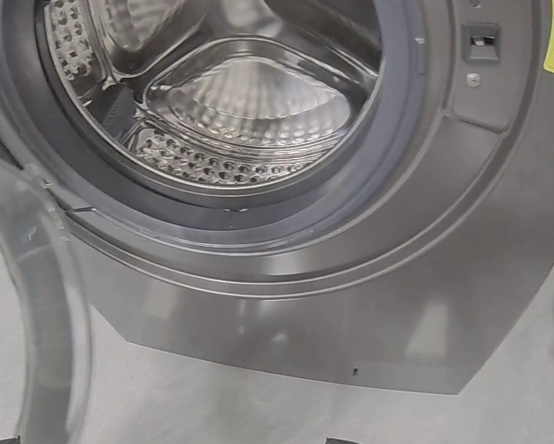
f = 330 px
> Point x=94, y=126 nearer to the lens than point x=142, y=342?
yes
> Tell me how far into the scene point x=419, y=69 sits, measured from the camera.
17.9 centimeters
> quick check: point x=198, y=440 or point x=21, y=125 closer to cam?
point x=21, y=125
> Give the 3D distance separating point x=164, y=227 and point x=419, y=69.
24.6 centimeters
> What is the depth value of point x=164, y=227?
30.7 centimeters
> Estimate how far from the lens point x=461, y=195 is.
22.8 centimeters
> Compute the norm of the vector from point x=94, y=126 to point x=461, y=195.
34.4 centimeters
